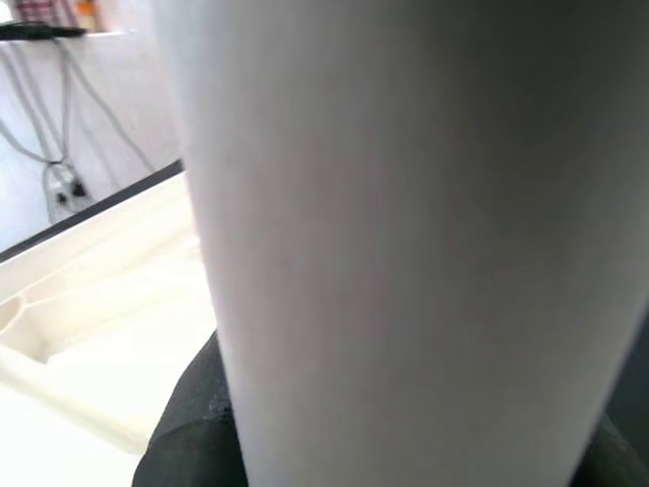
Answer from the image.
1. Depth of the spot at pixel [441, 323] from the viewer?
5cm
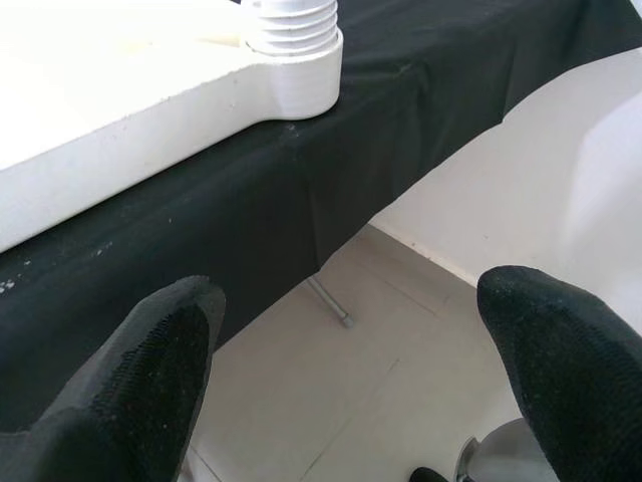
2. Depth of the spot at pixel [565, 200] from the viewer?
67cm
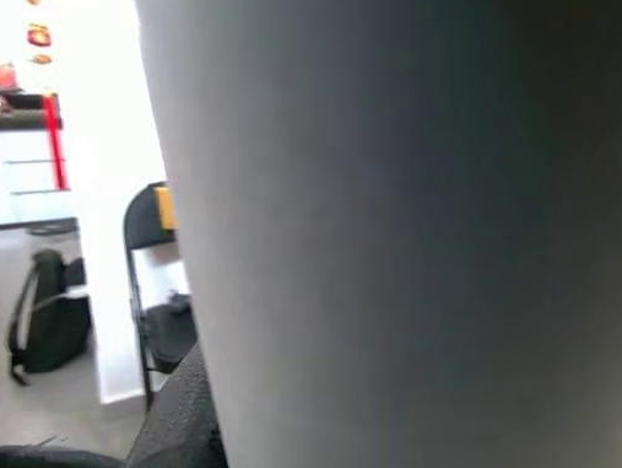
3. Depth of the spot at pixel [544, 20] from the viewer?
4cm
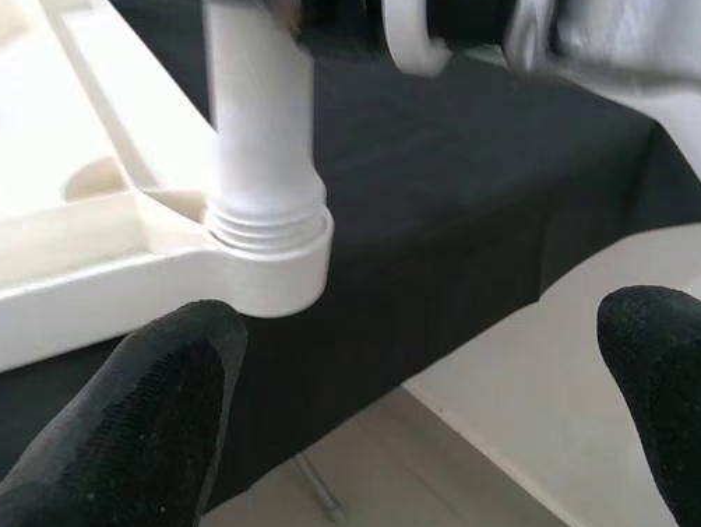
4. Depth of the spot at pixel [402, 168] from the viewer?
42cm
